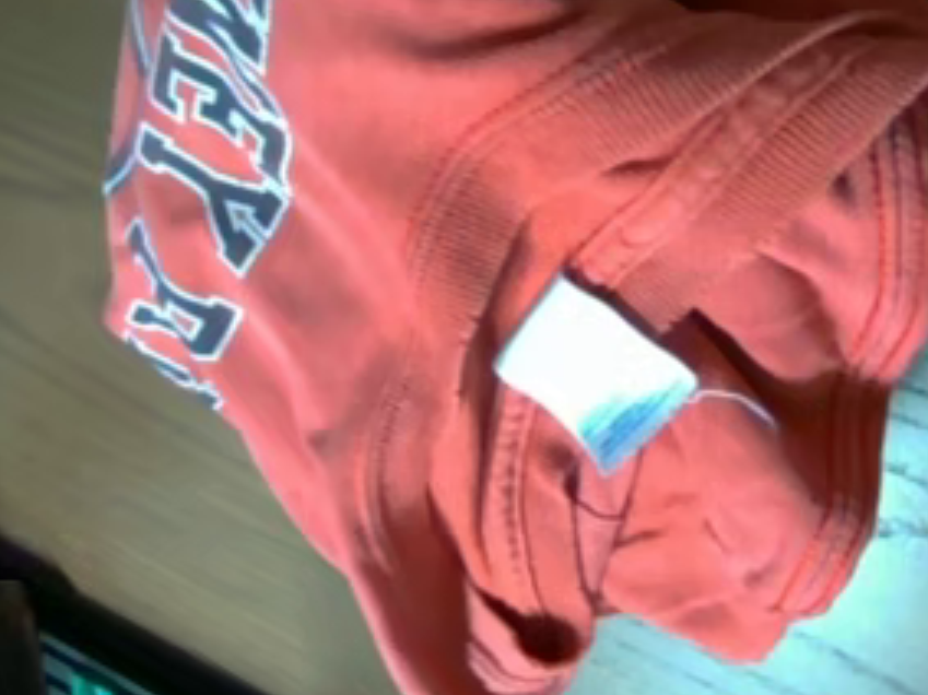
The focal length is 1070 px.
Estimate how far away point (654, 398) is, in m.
0.21
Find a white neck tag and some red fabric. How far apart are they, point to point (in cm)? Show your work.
White neck tag: at (582, 362), depth ≈ 21.2 cm
Red fabric: at (588, 77), depth ≈ 18.5 cm
Difference in the image plane ≈ 5.2 cm
Depth difference = 21.2 - 18.5 = 2.7 cm
Distance = √(difference in the image plane² + depth difference²) = √(5.2² + 2.7²) = 5.9 cm
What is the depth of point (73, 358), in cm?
39.8
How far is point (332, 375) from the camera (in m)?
0.25
